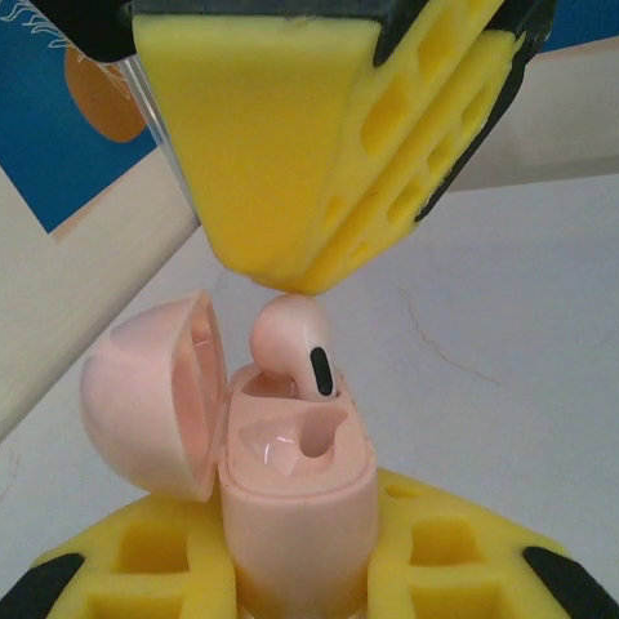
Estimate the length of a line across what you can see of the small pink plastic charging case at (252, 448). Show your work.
Actual size: about 4.5 cm
Endpoints: (129, 320), (366, 568)
Size in the image = sqrt((366 - 129)^2 + (568 - 320)^2) = 343 px
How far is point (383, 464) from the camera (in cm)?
36.2
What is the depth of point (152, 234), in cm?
78.1
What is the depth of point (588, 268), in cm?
45.0
